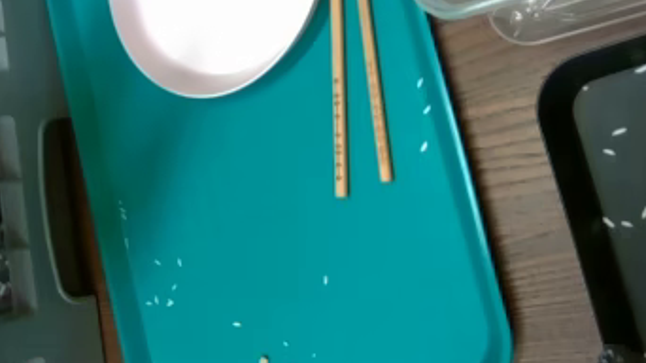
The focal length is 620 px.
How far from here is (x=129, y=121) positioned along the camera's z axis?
1.559ft

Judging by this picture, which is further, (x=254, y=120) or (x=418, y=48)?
(x=254, y=120)

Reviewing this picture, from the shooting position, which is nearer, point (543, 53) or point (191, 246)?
point (543, 53)

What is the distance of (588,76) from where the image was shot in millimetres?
311

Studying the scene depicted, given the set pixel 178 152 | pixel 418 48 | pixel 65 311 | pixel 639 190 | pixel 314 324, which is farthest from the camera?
pixel 65 311

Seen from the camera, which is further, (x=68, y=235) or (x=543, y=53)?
(x=68, y=235)

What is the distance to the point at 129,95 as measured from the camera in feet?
1.552

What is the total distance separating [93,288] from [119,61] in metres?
0.192

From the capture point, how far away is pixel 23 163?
1.539ft

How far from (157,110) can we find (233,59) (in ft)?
0.278

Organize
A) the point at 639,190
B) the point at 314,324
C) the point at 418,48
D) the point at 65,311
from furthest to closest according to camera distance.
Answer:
the point at 65,311
the point at 314,324
the point at 418,48
the point at 639,190

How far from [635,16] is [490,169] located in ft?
0.342

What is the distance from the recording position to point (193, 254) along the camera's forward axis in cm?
45.3

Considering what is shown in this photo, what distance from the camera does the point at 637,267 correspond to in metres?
0.311

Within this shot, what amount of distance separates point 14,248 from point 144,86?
16.1 cm

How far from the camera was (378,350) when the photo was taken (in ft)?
1.266

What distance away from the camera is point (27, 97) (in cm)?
47.6

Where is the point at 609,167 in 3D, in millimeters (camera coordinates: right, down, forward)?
(142, -7, 312)

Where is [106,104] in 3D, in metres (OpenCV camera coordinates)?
(-0.176, -0.062, 0.487)

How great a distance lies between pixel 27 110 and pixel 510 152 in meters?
0.367

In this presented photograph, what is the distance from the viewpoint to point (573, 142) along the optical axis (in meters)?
0.319

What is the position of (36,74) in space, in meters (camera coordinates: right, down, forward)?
(-0.233, -0.087, 0.484)

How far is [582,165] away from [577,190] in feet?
0.043
